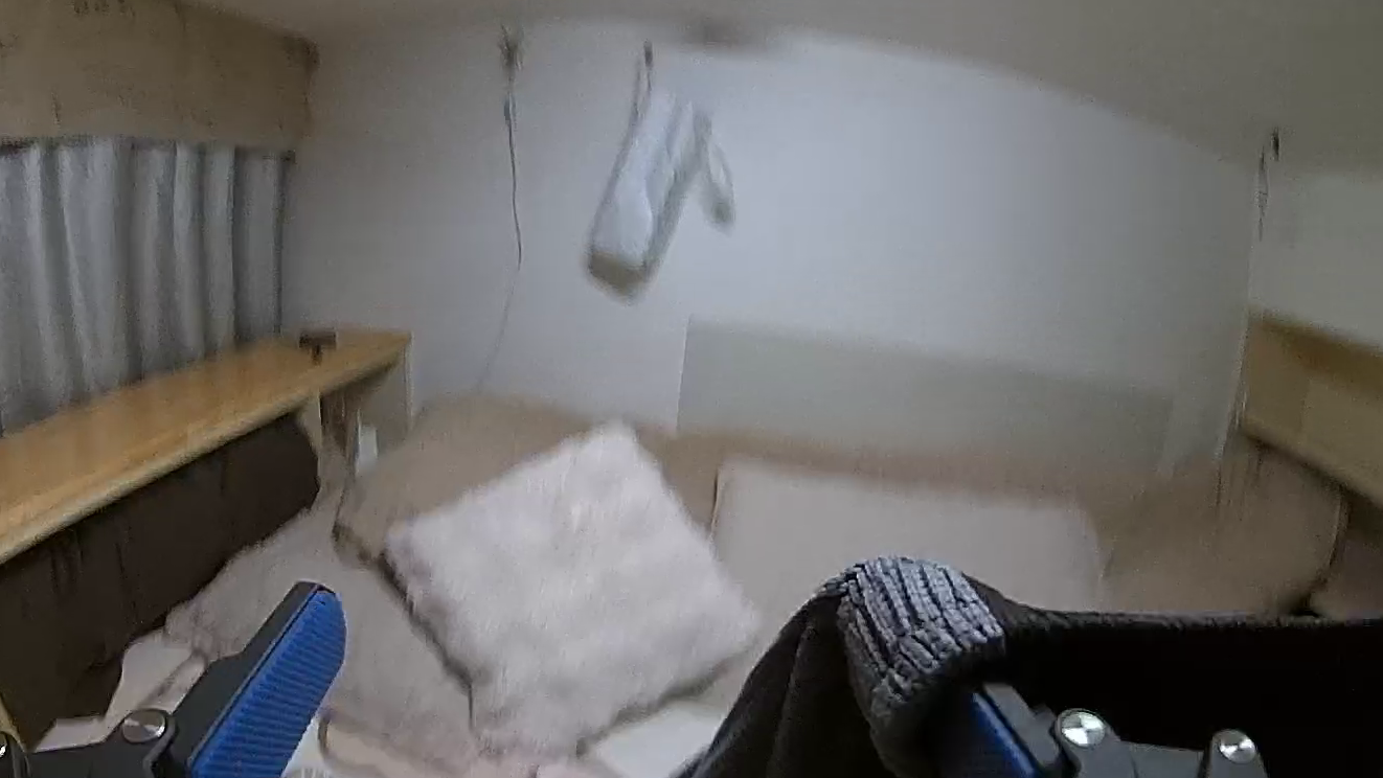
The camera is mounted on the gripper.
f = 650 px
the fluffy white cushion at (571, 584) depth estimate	29.7 in
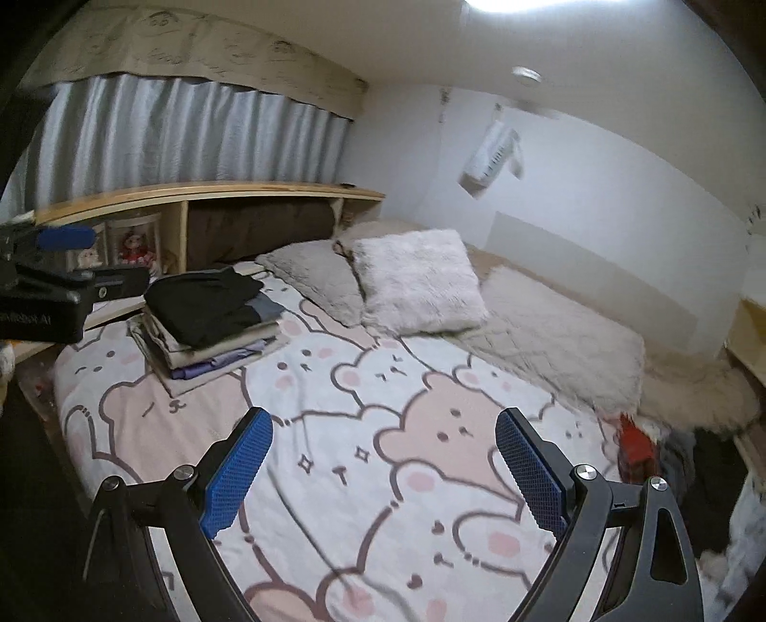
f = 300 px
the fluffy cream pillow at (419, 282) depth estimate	33.2 in
